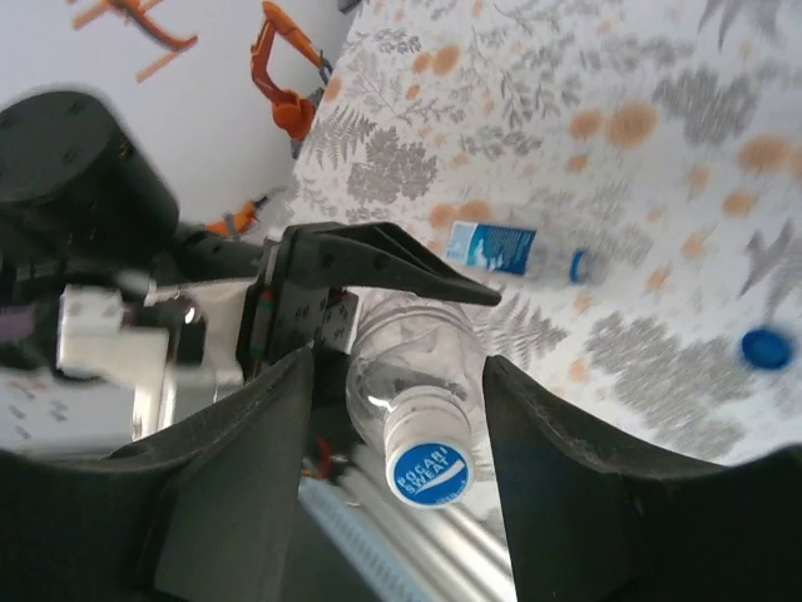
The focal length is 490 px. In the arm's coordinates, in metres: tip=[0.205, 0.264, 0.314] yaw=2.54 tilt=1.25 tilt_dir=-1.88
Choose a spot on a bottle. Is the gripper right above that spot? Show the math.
Bottle: pixel (414, 383)
Where the gripper would land: (670, 407)
Gap right in the image ≈ -0.025 m
Gap up in the image ≈ -0.002 m
Image right, in the arm's axes = (cos(yaw), sin(yaw)) = (cos(2.54), sin(2.54)) = (-0.824, 0.566)
Image up, in the arm's axes = (-sin(yaw), cos(yaw)) = (-0.566, -0.824)
Move = gap right * image right + gap up * image up = -0.025 * (-0.824, 0.566) + (-0.002) * (-0.566, -0.824) = (0.022, -0.013) m
Goal = tip + move = (0.205, 0.264) + (0.022, -0.013) = (0.227, 0.251) m
Length of the move = sqrt(0.022^2 + (-0.013)^2) = 0.026 m
Lined up (within 0.02 m)? 0.026 >= 0.02, so no
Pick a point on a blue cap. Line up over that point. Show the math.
Blue cap: pixel (767, 348)
Where the gripper would land: (670, 407)
Gap right in the image ≈ 0.067 m
Gap up in the image ≈ 0.036 m
Image right, in the arm's axes = (cos(yaw), sin(yaw)) = (cos(2.54), sin(2.54)) = (-0.824, 0.566)
Image up, in the arm's axes = (-sin(yaw), cos(yaw)) = (-0.566, -0.824)
Move = gap right * image right + gap up * image up = 0.067 * (-0.824, 0.566) + 0.036 * (-0.566, -0.824) = (-0.076, 0.008) m
Goal = tip + move = (0.205, 0.264) + (-0.076, 0.008) = (0.129, 0.272) m
Length of the move = sqrt((-0.076)^2 + 0.008^2) = 0.076 m
Lined up already (within 0.02 m)? 0.076 >= 0.02, so no
